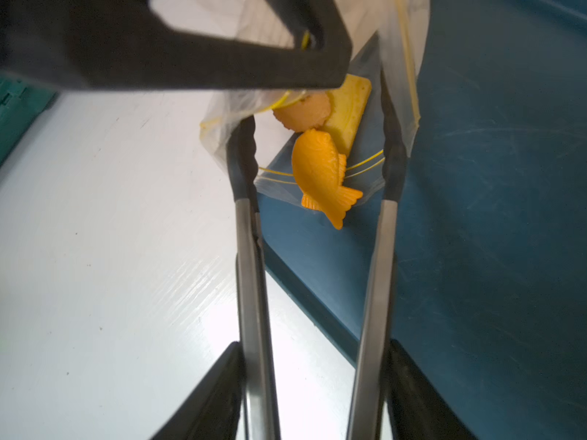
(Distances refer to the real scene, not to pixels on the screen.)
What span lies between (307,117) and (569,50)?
177 mm

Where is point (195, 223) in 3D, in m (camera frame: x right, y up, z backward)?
(-0.080, -0.003, -0.209)

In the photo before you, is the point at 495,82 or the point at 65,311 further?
the point at 65,311

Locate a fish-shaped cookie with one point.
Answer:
(317,172)

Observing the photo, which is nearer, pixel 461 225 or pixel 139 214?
pixel 461 225

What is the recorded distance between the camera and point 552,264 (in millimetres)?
135

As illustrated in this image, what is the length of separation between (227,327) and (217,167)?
119 mm

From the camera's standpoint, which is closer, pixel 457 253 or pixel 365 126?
pixel 457 253

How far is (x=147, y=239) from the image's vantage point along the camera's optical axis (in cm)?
22.0

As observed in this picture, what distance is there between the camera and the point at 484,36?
16.4 centimetres

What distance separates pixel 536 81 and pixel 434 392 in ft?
0.641

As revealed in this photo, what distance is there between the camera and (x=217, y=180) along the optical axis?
210 mm

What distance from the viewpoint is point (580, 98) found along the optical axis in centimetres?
14.3

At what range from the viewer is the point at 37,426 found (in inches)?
8.62

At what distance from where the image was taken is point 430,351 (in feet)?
0.478

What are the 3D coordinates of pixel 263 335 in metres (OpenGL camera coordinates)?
(-0.011, -0.039, -0.092)

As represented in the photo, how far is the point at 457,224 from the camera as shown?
0.495ft

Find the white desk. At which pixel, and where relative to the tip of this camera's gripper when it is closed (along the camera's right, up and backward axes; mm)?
(104, 228), offset (-176, 42, -138)

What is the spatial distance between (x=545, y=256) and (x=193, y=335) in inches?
9.41
